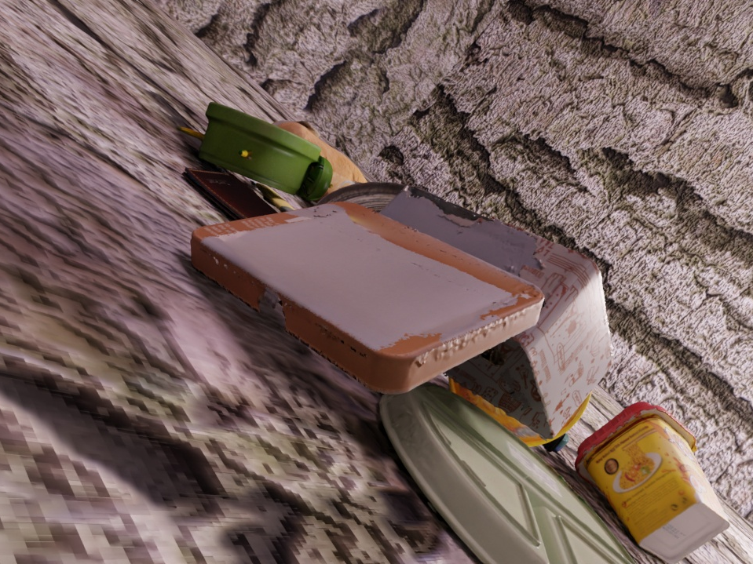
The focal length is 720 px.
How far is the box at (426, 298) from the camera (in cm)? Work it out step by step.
Edges: (194, 231), (592, 391)
Real size ~ 28.1 cm
Apparent size = sqrt((592 - 194)**2 + (391 - 231)**2) = 429 px
Distance = focal length * real size / apparent size = 720 * 28.1 / 429 = 47.2 cm
